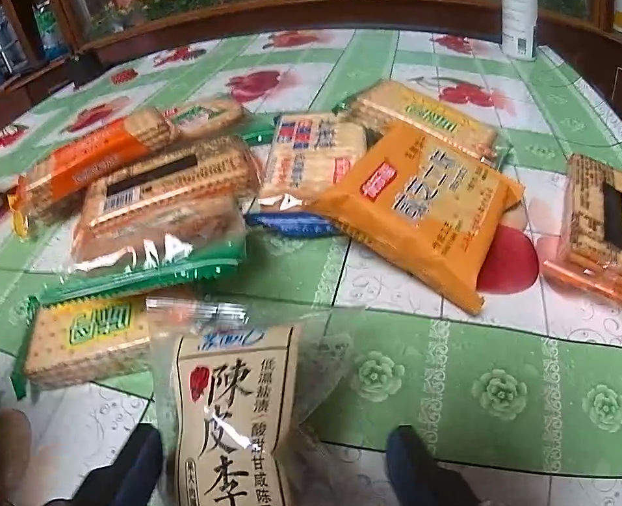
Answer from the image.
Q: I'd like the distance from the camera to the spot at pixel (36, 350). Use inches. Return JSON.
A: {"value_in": 5.7}
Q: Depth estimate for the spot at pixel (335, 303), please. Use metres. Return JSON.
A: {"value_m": 0.166}
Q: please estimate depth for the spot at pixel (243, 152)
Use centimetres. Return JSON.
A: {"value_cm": 23.3}
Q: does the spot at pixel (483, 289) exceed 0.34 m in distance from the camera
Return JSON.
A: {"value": false}
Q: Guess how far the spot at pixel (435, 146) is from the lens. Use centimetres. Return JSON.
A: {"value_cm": 19.2}
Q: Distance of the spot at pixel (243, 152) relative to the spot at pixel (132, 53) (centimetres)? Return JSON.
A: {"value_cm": 132.3}
